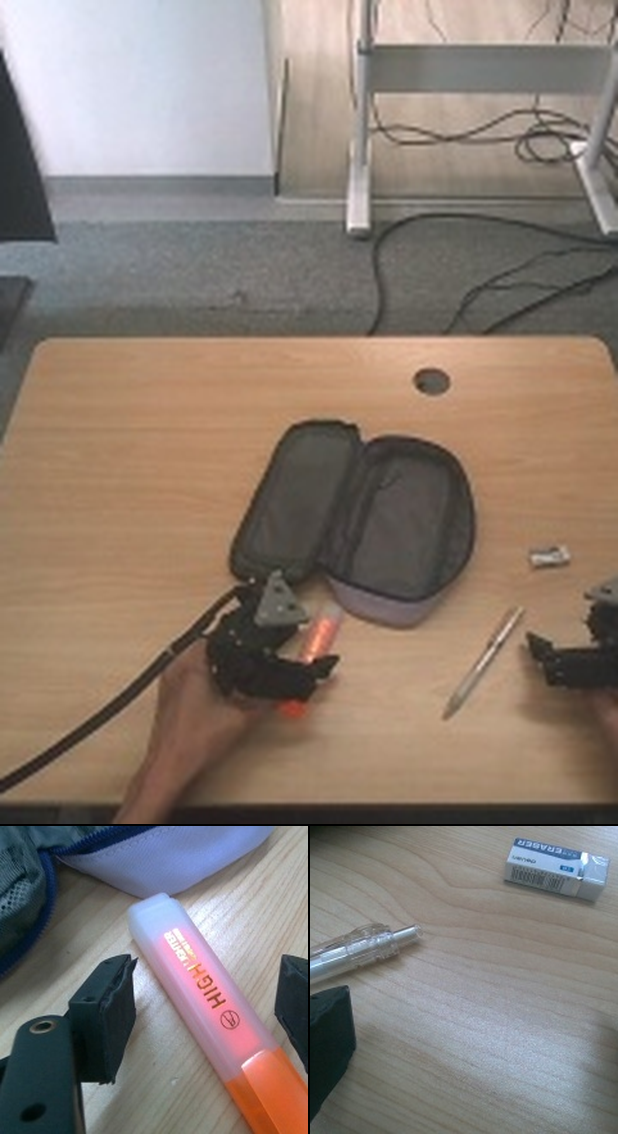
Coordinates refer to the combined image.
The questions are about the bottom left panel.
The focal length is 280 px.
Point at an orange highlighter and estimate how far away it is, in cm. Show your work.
Pixel: (218, 1031)
Edge pixels: (199, 1044), (252, 1008)
Size in the image = √((252 - 199)² + (1044 - 1008)²) = 64 px
Real size ≈ 2.4 cm
Depth = focal length · real size / size in the image = 280 · 2.4 / 64 = 10.5 cm
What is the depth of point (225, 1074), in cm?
9.8
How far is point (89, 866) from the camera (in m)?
0.119
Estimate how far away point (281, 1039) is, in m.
0.113
